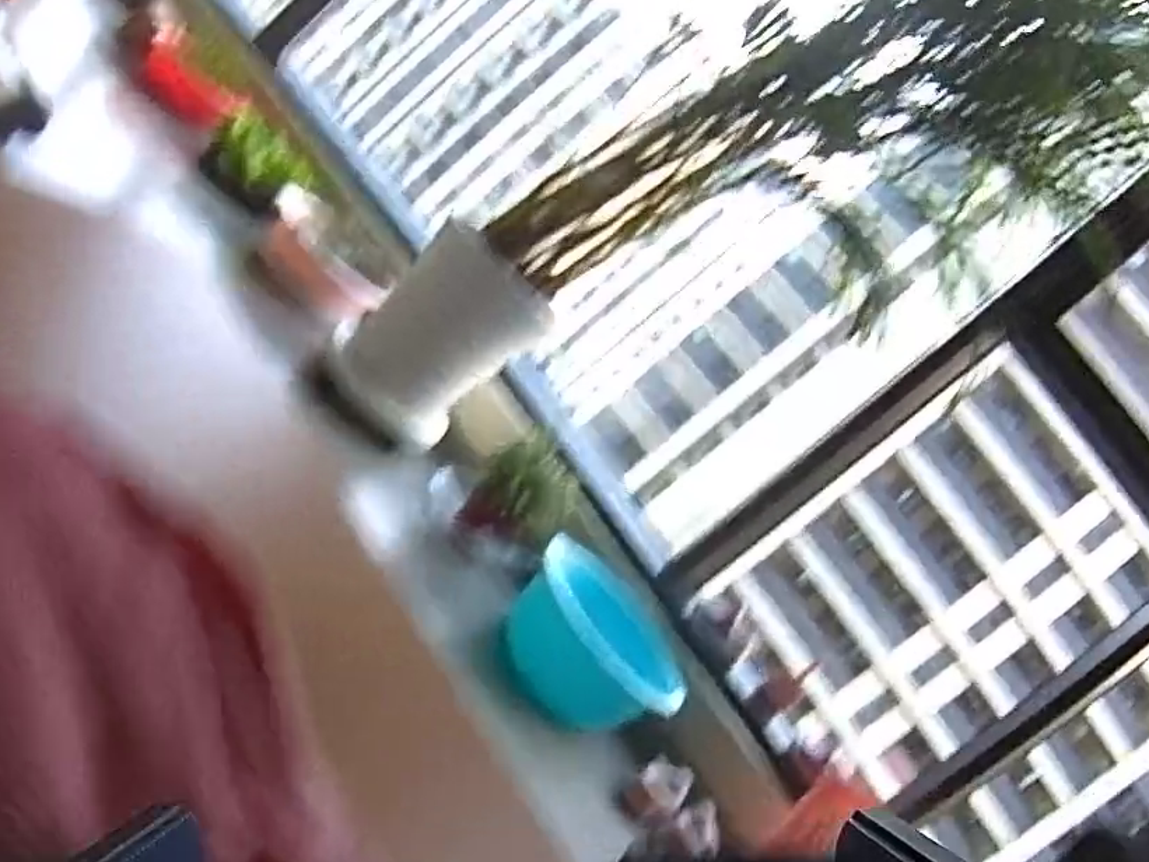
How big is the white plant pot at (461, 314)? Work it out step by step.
True size ~ 41.3 cm
Opposite edges: (361, 416), (510, 266)
Size in pixels = sqrt((510 - 361)**2 + (416 - 266)**2) = 211 px
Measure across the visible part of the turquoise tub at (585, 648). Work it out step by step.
True size ~ 30.9 cm
Opposite edges: (524, 589), (648, 712)
Size in pixels = sqrt((648 - 524)**2 + (712 - 589)**2) = 175 px
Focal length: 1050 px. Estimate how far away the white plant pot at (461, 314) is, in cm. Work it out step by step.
Distance = focal length * true size / size in pixels = 1050 * 41.3 / 211 = 205.5 cm
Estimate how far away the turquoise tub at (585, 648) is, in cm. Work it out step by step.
Distance = focal length * true size / size in pixels = 1050 * 30.9 / 175 = 185.4 cm
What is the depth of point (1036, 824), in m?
1.880
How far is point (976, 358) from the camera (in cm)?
190.9
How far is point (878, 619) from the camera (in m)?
2.036
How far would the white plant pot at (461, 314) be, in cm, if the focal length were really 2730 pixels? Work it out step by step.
Distance = focal length * true size / size in pixels = 2730 * 41.3 / 211 = 534.4 cm
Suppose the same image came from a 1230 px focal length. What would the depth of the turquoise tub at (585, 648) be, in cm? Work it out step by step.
Distance = focal length * true size / size in pixels = 1230 * 30.9 / 175 = 217.2 cm
